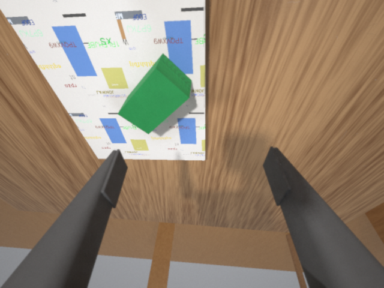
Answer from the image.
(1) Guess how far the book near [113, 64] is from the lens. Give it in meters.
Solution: Estimated at 0.173 meters.
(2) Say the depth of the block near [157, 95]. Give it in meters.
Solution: Approximately 0.158 meters.
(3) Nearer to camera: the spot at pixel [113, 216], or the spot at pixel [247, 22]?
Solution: The nearer one is the spot at pixel [247, 22].
